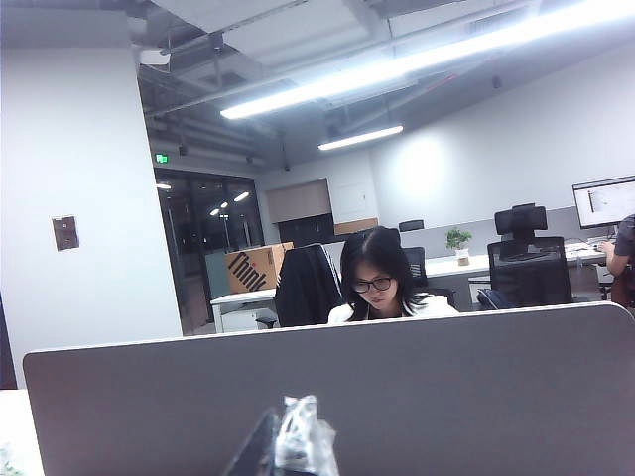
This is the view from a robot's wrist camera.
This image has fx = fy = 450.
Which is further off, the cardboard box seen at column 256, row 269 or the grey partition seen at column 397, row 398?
the cardboard box
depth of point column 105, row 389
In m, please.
0.94 metres
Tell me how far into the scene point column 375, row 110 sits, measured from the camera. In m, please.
6.54 metres
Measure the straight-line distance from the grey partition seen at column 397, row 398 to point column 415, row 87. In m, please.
6.06 metres
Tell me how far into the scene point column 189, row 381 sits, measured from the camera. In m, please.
0.86 metres
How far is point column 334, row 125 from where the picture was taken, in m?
6.82 metres
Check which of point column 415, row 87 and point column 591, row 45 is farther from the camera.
point column 415, row 87
